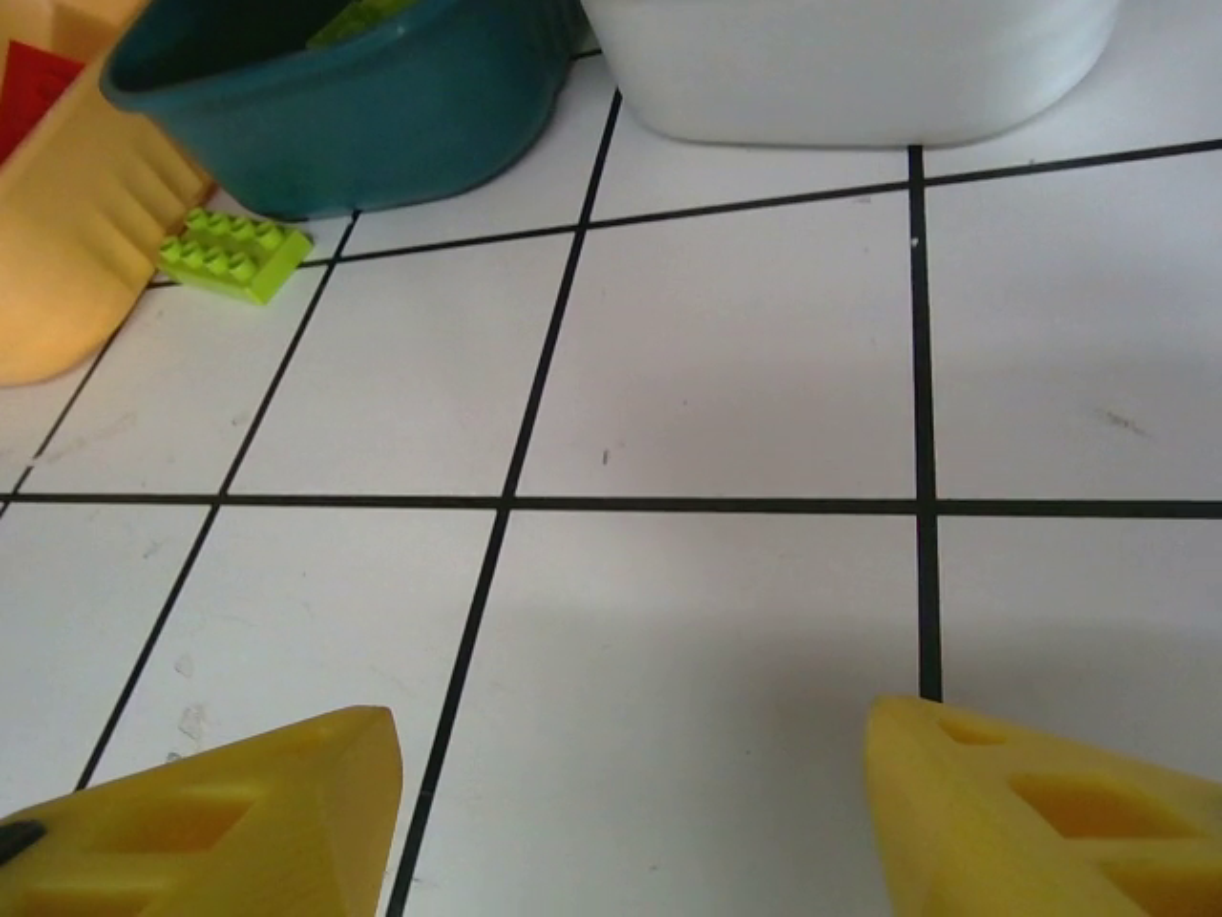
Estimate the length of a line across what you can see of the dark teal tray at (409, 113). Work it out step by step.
Real size ≈ 13.9 cm
Edges: (126, 109), (550, 109)
Apparent size = 550 - 126 = 424 px
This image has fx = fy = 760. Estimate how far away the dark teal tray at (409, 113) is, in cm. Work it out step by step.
Depth = focal length × real size / apparent size = 760 × 13.9 / 424 = 24.9 cm
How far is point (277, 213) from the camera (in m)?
0.289
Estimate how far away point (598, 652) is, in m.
0.164
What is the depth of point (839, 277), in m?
0.197
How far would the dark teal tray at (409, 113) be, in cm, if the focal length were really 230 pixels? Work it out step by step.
Depth = focal length × real size / apparent size = 230 × 13.9 / 424 = 7.5 cm
